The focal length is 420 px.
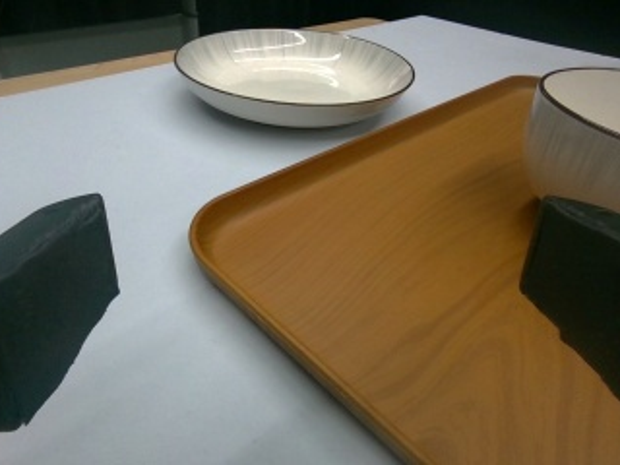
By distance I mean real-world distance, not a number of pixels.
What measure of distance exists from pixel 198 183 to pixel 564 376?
0.614 feet

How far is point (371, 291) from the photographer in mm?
174

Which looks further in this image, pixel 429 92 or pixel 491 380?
pixel 429 92

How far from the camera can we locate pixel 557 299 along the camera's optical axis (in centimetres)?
8.0

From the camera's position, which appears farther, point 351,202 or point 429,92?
point 429,92

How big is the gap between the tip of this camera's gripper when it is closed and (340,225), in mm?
101

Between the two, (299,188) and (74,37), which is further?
(74,37)

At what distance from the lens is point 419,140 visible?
29.2cm

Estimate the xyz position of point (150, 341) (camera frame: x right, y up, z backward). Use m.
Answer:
(-0.057, -0.039, -0.146)

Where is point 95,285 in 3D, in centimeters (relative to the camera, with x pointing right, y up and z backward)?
(-3.9, -1.0, -7.4)

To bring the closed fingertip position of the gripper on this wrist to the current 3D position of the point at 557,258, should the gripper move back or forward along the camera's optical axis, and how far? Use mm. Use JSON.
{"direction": "back", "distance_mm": 29}

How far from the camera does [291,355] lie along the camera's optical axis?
147 millimetres

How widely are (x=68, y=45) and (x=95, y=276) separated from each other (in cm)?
170.6

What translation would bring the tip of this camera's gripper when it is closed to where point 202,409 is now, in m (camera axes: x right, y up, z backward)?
(-0.033, -0.060, -0.021)

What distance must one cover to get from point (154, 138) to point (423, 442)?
232mm

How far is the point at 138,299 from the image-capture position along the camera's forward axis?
0.160 m

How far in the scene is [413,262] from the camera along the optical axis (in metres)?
0.190

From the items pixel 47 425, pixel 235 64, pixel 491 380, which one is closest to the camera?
pixel 47 425

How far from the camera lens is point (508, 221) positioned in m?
0.223

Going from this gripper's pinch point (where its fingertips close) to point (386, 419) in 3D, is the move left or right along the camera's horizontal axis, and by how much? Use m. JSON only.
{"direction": "right", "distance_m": 0.022}

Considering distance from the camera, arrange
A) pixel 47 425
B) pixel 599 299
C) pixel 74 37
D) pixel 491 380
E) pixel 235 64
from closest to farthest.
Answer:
pixel 599 299 < pixel 47 425 < pixel 491 380 < pixel 235 64 < pixel 74 37

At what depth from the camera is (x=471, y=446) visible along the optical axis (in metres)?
0.126

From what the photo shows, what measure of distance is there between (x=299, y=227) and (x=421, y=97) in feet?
0.726

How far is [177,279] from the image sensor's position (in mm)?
171

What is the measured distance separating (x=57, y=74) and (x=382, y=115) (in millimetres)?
322

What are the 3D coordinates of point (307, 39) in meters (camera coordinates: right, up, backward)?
(-0.003, 0.178, -0.387)

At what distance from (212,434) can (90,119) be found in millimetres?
246
